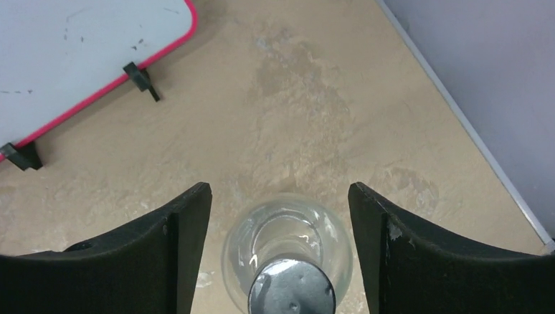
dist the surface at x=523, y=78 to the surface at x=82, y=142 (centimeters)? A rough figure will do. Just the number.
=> 47
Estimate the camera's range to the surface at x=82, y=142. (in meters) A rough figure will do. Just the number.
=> 0.36
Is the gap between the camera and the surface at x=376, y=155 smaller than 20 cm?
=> No
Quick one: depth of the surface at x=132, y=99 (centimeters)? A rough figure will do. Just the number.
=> 37
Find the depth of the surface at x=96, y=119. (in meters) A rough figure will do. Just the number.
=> 0.37
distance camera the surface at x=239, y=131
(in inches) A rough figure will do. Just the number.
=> 14
